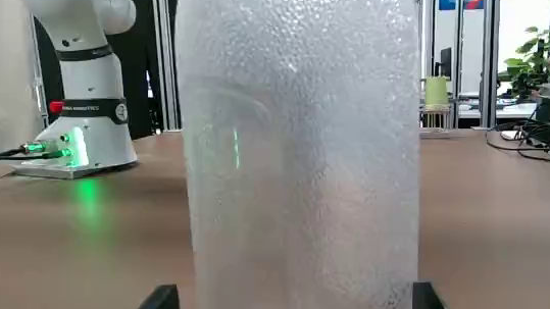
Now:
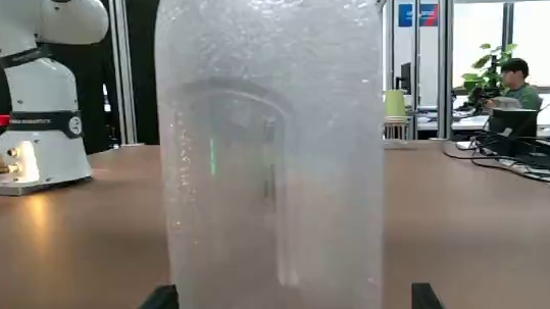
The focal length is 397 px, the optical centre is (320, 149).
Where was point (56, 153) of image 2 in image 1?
[104, 139]
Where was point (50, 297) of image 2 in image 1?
[101, 281]
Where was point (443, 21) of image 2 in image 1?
[489, 4]
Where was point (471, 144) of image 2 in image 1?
[518, 134]
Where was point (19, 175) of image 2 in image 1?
[71, 160]
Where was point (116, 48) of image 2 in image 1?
[159, 35]
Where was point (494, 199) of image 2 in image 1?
[545, 194]
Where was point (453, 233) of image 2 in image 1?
[502, 230]
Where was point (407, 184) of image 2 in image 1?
[450, 175]
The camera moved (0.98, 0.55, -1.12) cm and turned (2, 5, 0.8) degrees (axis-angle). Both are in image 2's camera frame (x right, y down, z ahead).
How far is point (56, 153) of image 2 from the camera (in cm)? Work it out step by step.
Same point in image 1: (104, 139)
Lens distortion: small
Without the rotation = (104, 139) rotated by (-2, -5, -0.8) degrees = (57, 156)
Shift in y = 156 - 153 = 3 px, too small to triangulate
Estimated depth ≈ 74.4 cm
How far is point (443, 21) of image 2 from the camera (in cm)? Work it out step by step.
Same point in image 1: (489, 4)
Lens distortion: small
Without the rotation = (489, 4) rotated by (-2, -5, -0.8) degrees = (446, 22)
Shift in x = 446 - 443 = 3 px, too small to triangulate
Estimated depth ≈ 132.7 cm
